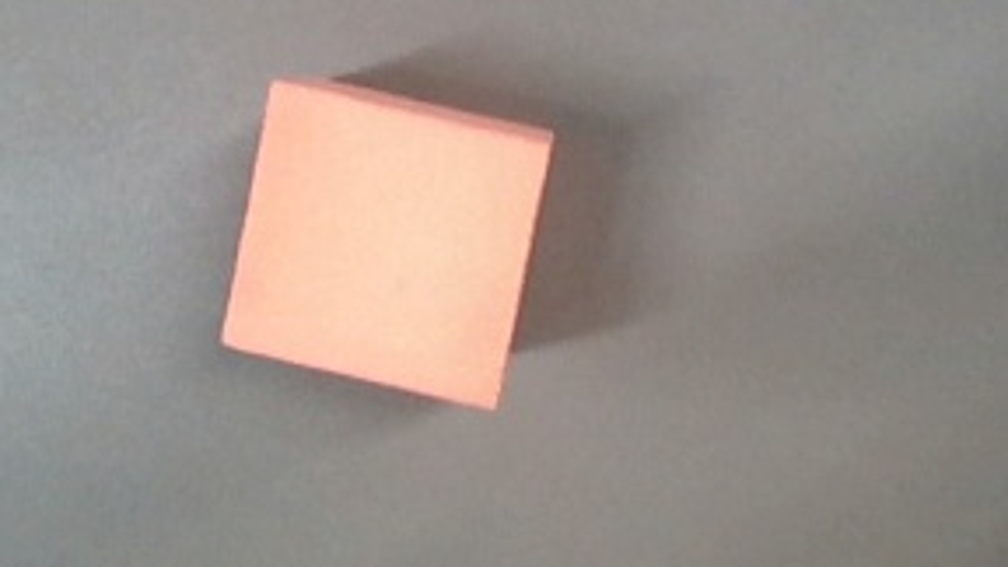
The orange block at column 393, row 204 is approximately 6.1 centimeters in width.
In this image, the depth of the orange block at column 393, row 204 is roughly 29.5 centimeters.
